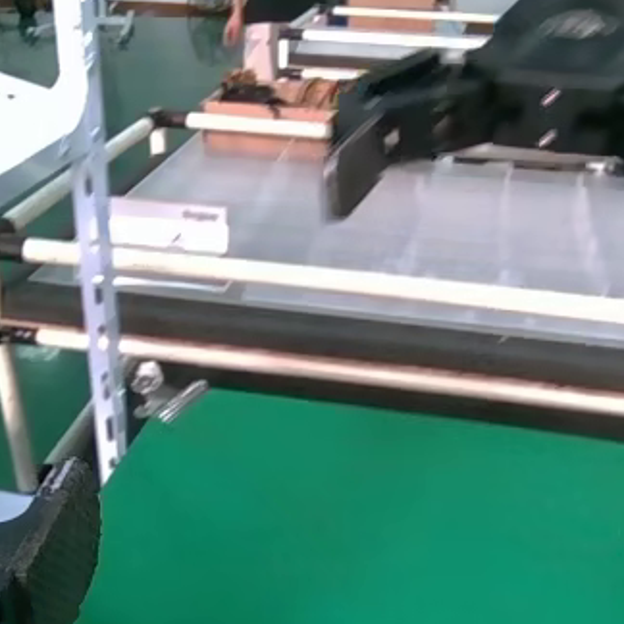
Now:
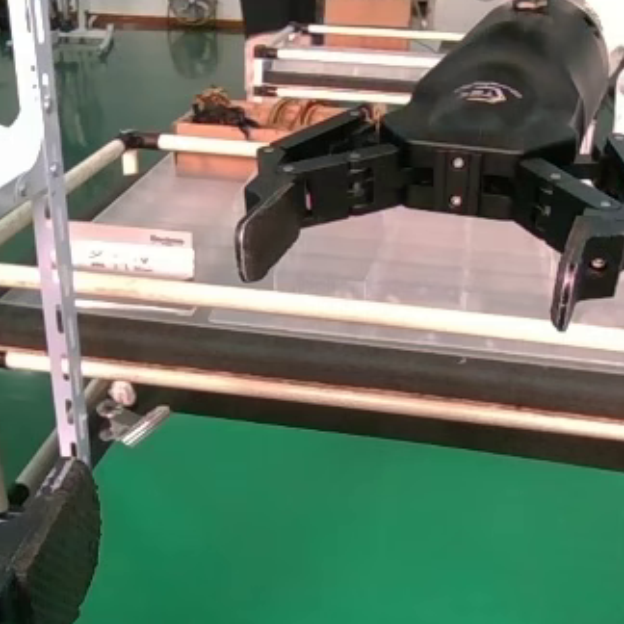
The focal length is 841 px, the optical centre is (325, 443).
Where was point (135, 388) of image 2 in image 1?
[164, 367]
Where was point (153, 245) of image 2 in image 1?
[185, 221]
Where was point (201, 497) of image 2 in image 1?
[241, 473]
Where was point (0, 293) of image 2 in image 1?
[32, 270]
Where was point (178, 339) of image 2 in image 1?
[210, 317]
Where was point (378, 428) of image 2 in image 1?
[415, 407]
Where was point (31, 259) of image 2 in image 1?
[67, 230]
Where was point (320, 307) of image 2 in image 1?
[358, 282]
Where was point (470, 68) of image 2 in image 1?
[556, 2]
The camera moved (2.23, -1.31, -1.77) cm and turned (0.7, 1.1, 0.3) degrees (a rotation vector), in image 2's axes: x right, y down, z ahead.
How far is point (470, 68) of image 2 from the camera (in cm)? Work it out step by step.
In image 1: (556, 2)
Lens distortion: small
Without the rotation = (556, 2) rotated by (-0.7, -1.1, -0.3) degrees = (535, 16)
Disparity in x = 535 − 470 = 65 px
Pixels from centre = 535 − 325 = 210 px
Depth = (focal length × move right − pixels from centre × move ahead) ÷ disparity = (841 × 2.23 − 210 × (-1.77)) ÷ 65 = (1875.43 − (-371.7)) ÷ 65 = 2247.13 ÷ 65 = 34.6 cm
